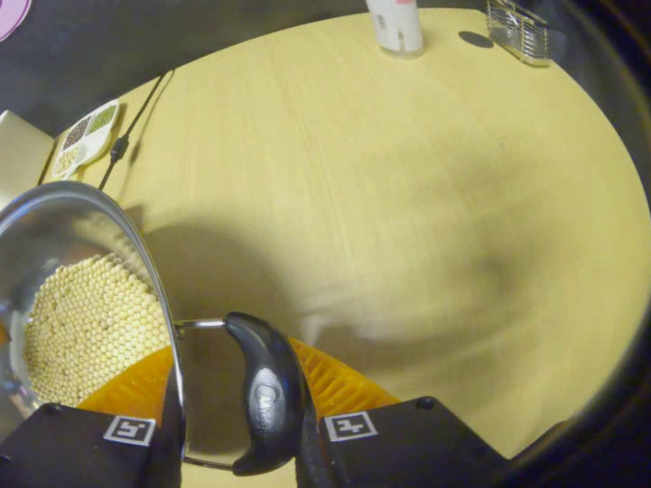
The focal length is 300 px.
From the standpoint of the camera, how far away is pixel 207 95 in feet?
1.10

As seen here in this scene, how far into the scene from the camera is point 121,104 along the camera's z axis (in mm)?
385

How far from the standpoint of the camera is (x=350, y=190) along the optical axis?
0.833 ft

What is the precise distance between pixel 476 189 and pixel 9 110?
0.82m

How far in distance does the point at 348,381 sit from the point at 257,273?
0.15m

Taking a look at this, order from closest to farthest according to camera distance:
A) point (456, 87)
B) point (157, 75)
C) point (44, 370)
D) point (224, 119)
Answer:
point (44, 370) < point (456, 87) < point (224, 119) < point (157, 75)

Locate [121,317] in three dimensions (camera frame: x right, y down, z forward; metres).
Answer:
(-0.140, 0.064, 0.164)

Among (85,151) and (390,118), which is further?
(85,151)

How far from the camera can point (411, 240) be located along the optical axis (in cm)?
23.1

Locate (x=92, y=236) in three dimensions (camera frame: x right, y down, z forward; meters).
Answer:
(-0.172, -0.003, 0.166)

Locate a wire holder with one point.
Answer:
(518, 32)

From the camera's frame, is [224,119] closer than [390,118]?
No

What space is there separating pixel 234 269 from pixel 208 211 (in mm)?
78

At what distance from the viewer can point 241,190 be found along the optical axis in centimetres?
27.4

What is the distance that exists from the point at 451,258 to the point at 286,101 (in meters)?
0.26

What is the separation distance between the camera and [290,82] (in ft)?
1.03

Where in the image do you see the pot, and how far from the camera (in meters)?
(32, 252), 0.155 meters

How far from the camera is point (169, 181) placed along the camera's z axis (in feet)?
0.97

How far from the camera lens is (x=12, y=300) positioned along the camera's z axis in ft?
0.48
